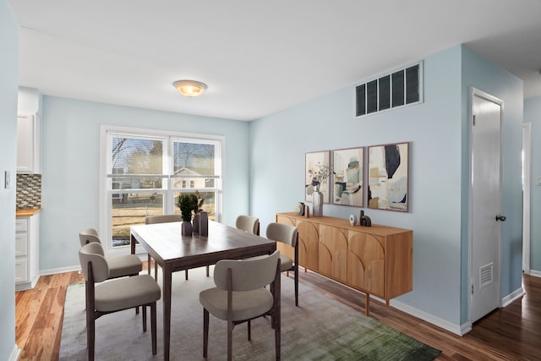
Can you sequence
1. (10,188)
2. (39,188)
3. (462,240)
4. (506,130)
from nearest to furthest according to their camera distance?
(10,188)
(462,240)
(506,130)
(39,188)

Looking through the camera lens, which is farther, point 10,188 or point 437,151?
point 437,151

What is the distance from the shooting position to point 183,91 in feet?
11.6

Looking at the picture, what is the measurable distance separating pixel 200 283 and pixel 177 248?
1.61m

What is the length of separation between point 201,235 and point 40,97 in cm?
337

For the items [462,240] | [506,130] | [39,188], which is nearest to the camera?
[462,240]

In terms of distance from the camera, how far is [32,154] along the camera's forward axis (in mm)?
3752

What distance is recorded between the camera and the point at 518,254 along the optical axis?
3.35 metres

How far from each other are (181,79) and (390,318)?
11.9 feet

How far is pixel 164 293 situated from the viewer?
6.50 ft

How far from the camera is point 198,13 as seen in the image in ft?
6.93

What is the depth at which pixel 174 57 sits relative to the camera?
9.46 ft

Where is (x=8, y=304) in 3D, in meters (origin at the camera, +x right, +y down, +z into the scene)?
(-1.91, 0.90, 2.03)

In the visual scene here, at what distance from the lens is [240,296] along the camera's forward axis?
2119mm

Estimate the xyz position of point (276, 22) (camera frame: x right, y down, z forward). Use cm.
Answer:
(5, -127, 223)

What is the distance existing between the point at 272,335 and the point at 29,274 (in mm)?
3225

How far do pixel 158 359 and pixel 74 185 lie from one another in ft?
10.9

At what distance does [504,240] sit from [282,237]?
8.22 feet

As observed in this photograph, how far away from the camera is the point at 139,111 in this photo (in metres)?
4.82

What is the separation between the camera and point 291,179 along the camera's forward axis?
477 cm

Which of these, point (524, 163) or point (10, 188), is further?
point (524, 163)

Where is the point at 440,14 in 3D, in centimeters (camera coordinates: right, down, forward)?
(128, -125, 210)

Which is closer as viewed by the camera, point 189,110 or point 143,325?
point 143,325
